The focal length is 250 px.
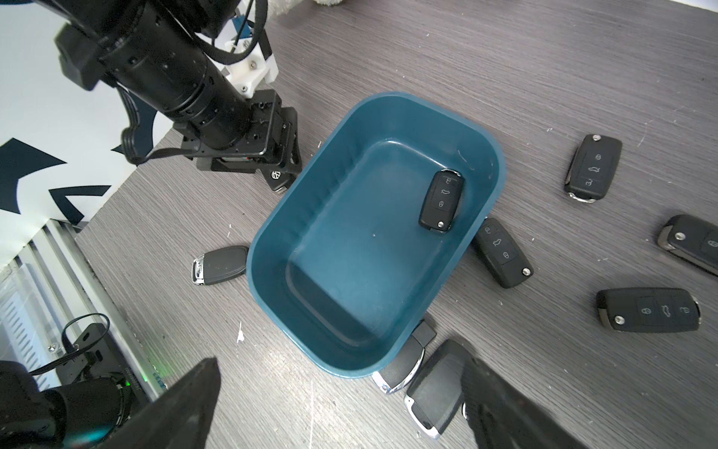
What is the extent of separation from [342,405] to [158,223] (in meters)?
0.35

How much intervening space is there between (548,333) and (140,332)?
470 mm

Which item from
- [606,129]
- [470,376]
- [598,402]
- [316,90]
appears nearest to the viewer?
[470,376]

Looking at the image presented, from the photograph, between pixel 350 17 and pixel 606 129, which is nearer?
pixel 606 129

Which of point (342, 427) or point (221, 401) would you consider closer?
point (342, 427)

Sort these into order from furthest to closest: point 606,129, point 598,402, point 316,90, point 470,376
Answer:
point 316,90 → point 606,129 → point 598,402 → point 470,376

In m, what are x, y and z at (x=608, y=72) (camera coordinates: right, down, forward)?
(0.297, -0.164, 0.287)

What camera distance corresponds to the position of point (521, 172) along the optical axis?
0.28m

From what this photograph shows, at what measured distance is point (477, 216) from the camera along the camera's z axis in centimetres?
21.2

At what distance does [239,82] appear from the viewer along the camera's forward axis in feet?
0.79

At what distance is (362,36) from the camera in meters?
0.39

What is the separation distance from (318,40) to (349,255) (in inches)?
13.19

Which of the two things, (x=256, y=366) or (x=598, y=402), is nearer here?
(x=598, y=402)

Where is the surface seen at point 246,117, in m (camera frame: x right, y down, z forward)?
(-0.094, -0.093, 0.231)

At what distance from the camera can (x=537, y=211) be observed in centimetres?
26.1

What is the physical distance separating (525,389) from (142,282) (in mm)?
468

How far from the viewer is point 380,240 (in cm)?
28.5

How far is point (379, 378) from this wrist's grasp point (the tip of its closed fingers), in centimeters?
17.0

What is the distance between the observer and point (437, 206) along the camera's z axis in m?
0.27

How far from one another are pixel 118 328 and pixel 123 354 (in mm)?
34

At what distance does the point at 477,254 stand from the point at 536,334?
0.268 feet

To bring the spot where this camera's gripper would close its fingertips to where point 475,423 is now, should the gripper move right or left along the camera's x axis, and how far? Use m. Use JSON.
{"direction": "right", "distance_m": 0.042}

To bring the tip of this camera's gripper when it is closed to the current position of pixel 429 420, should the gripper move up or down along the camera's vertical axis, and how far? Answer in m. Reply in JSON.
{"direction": "down", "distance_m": 0.109}

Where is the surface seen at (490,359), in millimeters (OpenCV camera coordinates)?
(132, 116, 235)

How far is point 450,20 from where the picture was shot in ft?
1.17

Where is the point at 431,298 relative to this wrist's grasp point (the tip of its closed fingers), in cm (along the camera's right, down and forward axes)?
(6.5, 0.4, 10.6)

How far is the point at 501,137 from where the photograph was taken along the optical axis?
0.29 m
